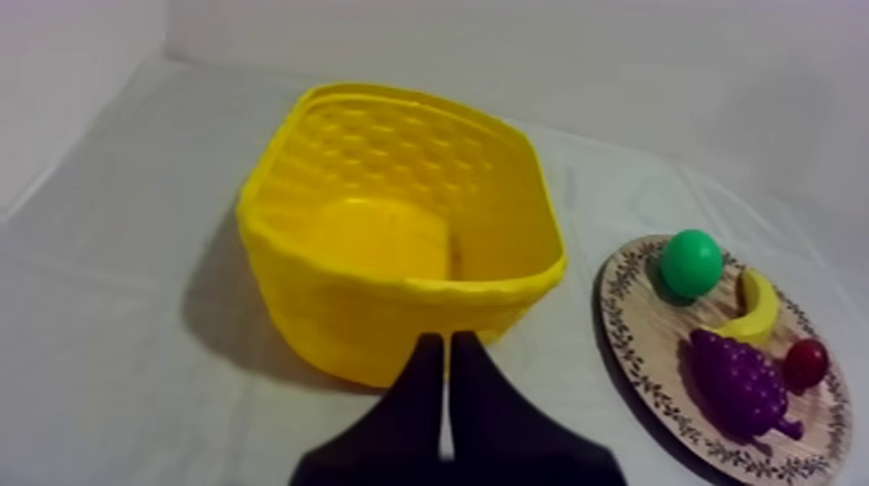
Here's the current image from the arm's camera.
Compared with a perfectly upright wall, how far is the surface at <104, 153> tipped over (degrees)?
90 degrees

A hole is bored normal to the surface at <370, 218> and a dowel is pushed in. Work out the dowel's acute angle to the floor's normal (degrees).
2 degrees

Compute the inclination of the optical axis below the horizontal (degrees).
39 degrees

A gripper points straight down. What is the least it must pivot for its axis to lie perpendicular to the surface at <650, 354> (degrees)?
8 degrees

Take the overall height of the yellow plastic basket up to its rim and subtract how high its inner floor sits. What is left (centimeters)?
10.4 cm

